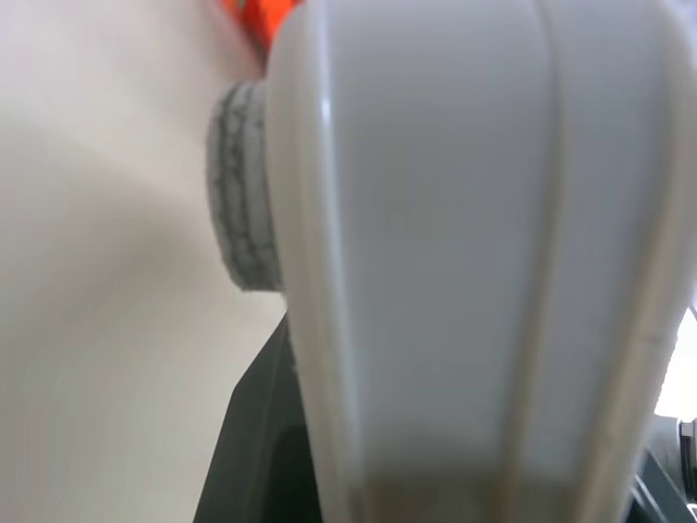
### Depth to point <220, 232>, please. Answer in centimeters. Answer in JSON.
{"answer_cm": 5.6}

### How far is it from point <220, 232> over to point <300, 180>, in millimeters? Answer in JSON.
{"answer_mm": 14}

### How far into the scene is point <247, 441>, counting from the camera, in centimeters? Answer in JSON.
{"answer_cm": 5.8}

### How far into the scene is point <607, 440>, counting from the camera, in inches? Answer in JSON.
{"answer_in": 2.1}

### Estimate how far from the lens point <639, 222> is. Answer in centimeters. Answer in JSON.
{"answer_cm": 4.7}

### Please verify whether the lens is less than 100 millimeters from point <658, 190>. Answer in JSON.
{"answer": true}

